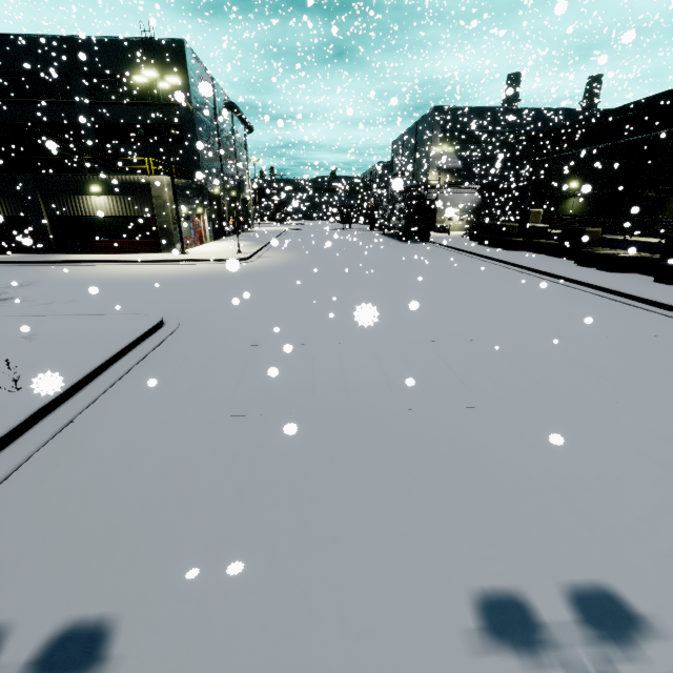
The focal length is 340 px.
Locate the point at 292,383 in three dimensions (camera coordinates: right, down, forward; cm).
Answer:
(-82, 88, 635)

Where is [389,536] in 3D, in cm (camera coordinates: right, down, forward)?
(53, 200, 336)

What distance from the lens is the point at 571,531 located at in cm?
342

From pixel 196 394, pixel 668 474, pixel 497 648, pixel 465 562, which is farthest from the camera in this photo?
pixel 196 394

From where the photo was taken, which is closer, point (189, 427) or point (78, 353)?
point (189, 427)

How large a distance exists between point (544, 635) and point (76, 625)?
11.9ft

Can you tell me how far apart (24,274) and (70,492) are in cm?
1882

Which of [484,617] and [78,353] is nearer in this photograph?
[484,617]

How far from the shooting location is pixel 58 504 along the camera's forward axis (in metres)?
3.75

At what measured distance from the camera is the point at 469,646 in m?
2.53

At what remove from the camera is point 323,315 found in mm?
10398

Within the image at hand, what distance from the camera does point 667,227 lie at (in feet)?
50.5

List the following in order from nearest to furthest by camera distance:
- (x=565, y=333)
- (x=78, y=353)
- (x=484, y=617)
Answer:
1. (x=484, y=617)
2. (x=78, y=353)
3. (x=565, y=333)

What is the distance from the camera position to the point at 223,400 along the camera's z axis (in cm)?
578

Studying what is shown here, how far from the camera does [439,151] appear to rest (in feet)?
145

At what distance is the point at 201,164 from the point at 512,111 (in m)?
39.5

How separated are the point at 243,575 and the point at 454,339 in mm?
7021

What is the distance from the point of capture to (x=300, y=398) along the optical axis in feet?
19.2

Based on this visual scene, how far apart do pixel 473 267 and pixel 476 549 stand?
1807 cm

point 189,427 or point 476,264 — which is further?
point 476,264

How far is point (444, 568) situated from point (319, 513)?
131 centimetres

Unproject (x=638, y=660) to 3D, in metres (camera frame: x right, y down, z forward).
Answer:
(2.19, 2.35, 2.44)

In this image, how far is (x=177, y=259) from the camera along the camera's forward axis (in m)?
20.4
